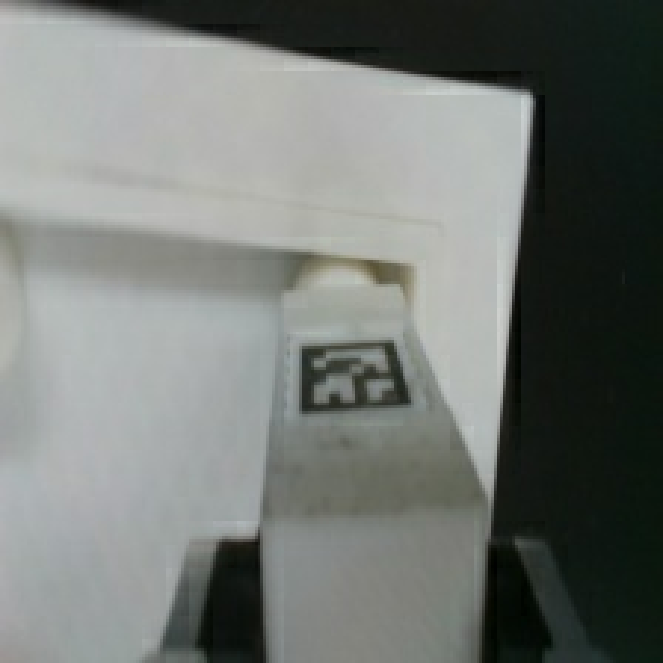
camera range to the point at (x=628, y=448) - 164 millimeters
the point at (x=540, y=220) distance from viewpoint - 151 millimeters
the point at (x=519, y=34) / the point at (x=170, y=244) distance - 113 millimeters
the point at (x=587, y=143) distance from lens - 148 millimeters
the point at (x=519, y=34) camera distance - 142 millimeters
straight-line distance the point at (x=587, y=143) to the point at (x=208, y=294) - 123 millimeters
dist the point at (x=552, y=110) to the point at (x=628, y=448) - 74 millimeters
